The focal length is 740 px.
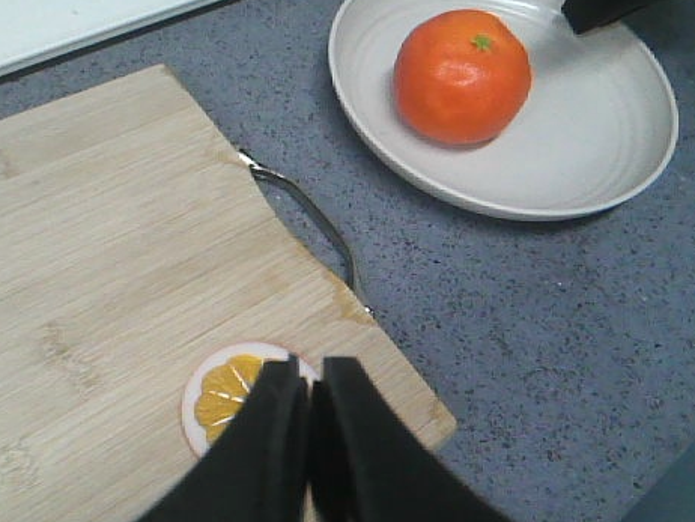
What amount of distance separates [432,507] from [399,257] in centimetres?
29.1

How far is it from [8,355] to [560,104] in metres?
0.335

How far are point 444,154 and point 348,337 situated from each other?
14.0 centimetres

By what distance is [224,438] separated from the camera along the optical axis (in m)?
0.094

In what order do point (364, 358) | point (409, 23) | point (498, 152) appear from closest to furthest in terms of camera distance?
point (364, 358) → point (498, 152) → point (409, 23)

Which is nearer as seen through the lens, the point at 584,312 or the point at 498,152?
the point at 584,312

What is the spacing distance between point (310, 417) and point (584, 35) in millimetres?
414

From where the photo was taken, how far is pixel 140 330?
11.88 inches

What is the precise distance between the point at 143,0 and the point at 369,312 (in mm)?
236

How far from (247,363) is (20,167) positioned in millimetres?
144

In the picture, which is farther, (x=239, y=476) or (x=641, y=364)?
(x=641, y=364)

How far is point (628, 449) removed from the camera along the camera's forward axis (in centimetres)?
33.2

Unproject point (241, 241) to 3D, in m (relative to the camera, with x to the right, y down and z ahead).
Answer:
(-0.048, -0.009, 0.334)

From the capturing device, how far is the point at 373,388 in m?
0.111

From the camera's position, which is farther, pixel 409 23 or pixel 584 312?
pixel 409 23

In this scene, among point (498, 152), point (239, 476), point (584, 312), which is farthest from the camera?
point (498, 152)

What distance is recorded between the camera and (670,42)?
50.2cm

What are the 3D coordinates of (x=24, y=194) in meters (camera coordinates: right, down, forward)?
(-0.145, -0.030, 0.326)

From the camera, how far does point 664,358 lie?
361mm

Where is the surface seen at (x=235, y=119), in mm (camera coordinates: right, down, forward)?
(-61, -77, 396)

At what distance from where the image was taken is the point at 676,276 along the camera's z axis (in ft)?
1.282

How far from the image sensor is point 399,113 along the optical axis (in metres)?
0.420

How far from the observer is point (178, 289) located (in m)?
0.315
